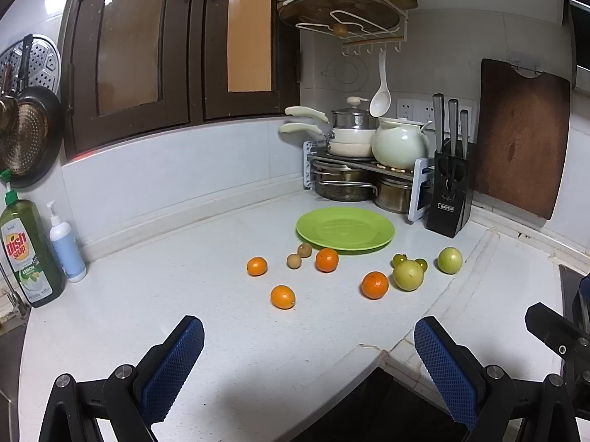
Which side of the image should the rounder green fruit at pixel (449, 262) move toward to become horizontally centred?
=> Left
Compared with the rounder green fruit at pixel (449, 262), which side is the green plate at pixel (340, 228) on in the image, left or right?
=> Left
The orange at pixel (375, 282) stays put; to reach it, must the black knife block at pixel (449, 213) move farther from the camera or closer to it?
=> Closer
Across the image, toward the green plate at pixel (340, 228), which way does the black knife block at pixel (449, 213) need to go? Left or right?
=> Left
